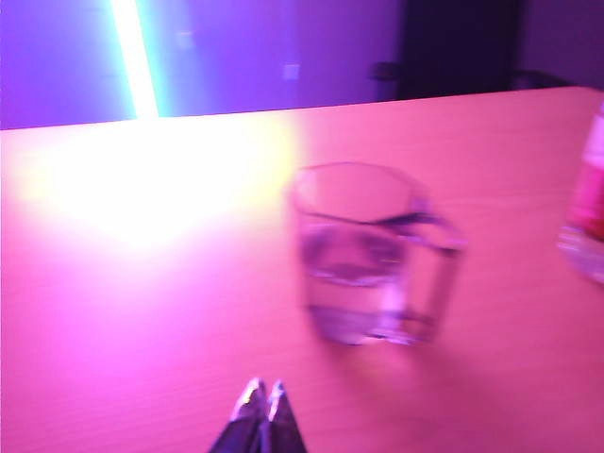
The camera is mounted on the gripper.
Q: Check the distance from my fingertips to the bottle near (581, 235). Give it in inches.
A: The fingertips are 16.0 in from the bottle near (581, 235).
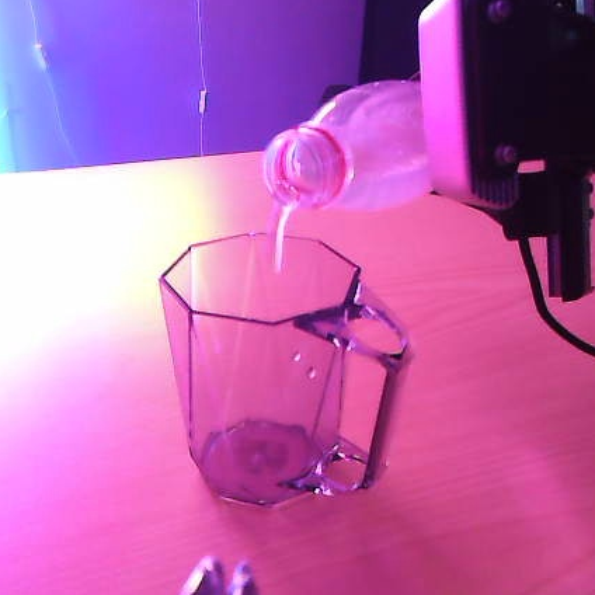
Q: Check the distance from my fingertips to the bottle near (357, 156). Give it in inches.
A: The fingertips are 7.9 in from the bottle near (357, 156).
